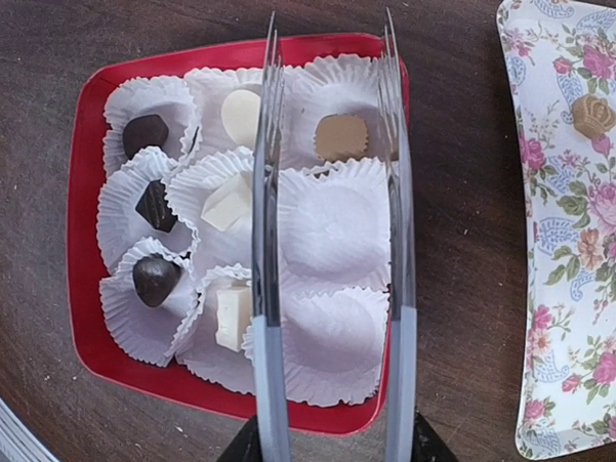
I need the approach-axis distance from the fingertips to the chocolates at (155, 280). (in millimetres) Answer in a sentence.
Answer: Counting only the direction the gripper points, the chocolates at (155, 280) is ahead of the jaw tips by 108 mm.
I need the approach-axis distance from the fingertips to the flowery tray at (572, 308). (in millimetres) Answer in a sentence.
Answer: Counting only the direction the gripper points, the flowery tray at (572, 308) is ahead of the jaw tips by 81 mm.
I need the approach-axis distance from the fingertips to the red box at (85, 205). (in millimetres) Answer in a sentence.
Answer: Counting only the direction the gripper points, the red box at (85, 205) is ahead of the jaw tips by 107 mm.
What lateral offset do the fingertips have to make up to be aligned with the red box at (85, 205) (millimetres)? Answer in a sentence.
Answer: Lining my fingers up with the red box at (85, 205) takes a sideways move of 152 mm left.
